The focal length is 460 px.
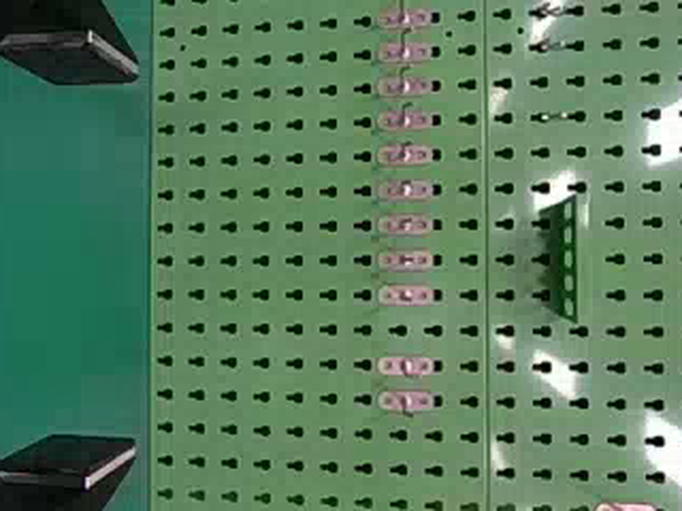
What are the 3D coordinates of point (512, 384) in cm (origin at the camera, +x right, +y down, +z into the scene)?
(24.0, 18.1, 62.9)

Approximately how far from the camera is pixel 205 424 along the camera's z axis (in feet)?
2.27

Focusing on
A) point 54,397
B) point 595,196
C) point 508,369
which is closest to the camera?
point 54,397

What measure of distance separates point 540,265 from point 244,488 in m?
0.54

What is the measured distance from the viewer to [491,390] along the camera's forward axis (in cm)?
63.3

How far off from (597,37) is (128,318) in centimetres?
77.4

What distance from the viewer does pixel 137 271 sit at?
69.0 centimetres

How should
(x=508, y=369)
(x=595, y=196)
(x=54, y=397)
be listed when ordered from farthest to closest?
(x=508, y=369)
(x=595, y=196)
(x=54, y=397)

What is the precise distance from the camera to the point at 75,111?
589 millimetres

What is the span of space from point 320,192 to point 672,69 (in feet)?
1.72

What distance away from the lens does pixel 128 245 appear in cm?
67.6

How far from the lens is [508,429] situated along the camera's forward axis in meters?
0.63

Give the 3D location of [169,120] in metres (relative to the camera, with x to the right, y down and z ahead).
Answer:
(-0.260, -0.206, 0.713)

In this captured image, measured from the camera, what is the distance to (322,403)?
667 mm

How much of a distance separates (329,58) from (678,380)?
67.9 cm

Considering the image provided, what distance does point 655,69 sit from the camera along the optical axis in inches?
24.01

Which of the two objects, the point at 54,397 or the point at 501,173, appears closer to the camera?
the point at 54,397

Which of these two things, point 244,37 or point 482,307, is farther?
point 244,37

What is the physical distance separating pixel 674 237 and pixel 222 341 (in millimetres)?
656

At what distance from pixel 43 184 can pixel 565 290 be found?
0.65m

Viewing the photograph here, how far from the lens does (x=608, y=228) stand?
613mm

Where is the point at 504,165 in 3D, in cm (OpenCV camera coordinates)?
(23.0, -12.8, 63.7)
